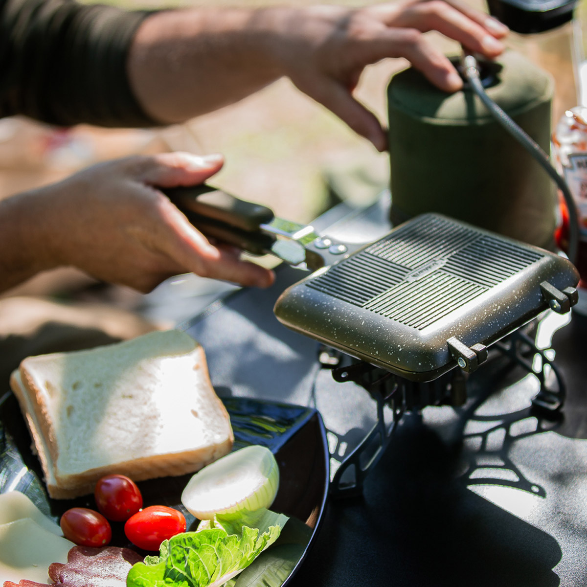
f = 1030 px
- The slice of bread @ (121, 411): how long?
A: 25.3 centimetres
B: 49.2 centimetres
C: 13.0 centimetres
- C
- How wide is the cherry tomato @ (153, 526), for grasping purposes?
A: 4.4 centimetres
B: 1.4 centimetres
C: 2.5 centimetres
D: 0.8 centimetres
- C
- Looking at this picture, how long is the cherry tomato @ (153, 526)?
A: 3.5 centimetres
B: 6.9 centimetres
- A
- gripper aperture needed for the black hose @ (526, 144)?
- 0.8 centimetres
